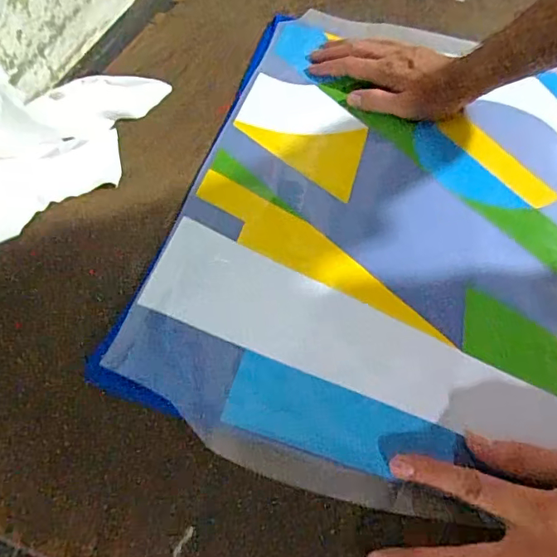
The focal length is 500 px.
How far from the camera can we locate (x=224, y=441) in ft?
1.069

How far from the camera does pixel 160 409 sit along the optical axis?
1.093 feet

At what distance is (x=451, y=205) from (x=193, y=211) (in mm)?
235

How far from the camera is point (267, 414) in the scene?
33.7 cm

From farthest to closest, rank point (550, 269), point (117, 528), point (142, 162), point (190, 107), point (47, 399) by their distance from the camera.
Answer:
point (190, 107) > point (142, 162) > point (550, 269) > point (47, 399) > point (117, 528)

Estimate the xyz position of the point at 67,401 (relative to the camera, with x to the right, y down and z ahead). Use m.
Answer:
(-0.143, 0.083, 0.336)

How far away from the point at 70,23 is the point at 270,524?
21.07 inches

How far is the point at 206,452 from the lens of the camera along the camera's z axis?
1.056ft

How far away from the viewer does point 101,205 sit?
0.434 m

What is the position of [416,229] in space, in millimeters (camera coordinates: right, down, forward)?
(122, -44, 441)

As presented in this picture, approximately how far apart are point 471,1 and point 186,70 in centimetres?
39.8

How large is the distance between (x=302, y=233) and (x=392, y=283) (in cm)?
8.6

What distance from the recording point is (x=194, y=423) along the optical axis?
1.082 ft

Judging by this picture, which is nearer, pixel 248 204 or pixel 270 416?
pixel 270 416

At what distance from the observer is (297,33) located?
580 mm

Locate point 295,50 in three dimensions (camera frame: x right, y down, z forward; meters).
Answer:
(0.020, -0.265, 0.561)

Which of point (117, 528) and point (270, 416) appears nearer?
point (117, 528)

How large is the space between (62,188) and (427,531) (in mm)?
386

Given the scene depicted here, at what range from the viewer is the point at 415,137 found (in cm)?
50.0

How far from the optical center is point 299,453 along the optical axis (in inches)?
12.87

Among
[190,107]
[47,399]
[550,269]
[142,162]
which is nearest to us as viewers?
[47,399]

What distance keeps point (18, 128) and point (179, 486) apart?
32.0cm

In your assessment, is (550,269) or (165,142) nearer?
(550,269)
